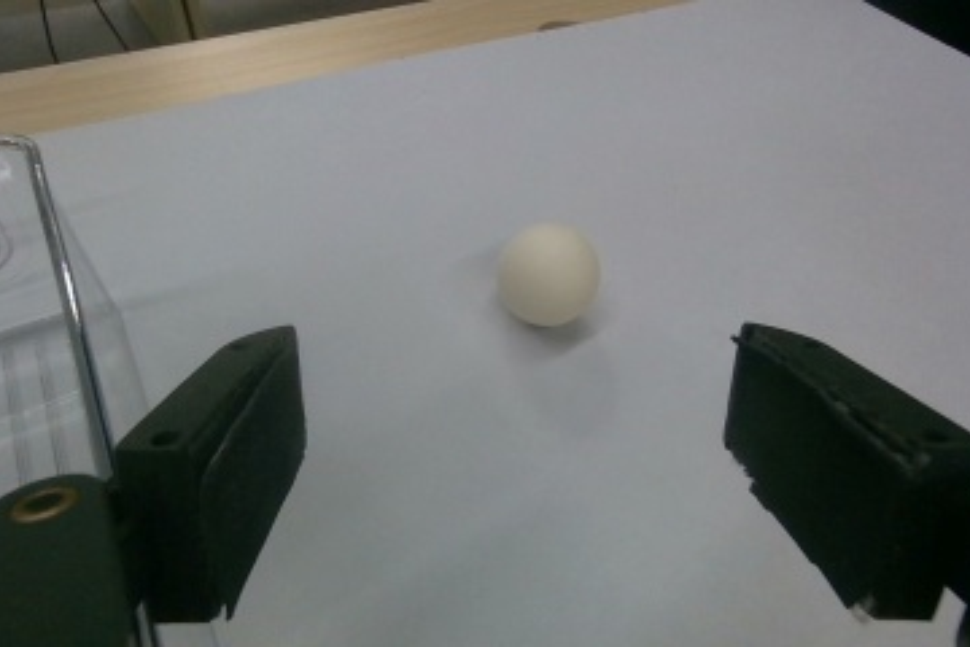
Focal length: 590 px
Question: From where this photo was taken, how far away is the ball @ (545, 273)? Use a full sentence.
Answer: The camera sees the ball @ (545, 273) at a depth of 0.214 m.

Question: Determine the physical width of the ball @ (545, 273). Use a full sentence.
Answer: The real-world width of the ball @ (545, 273) is close to 0.038 m.

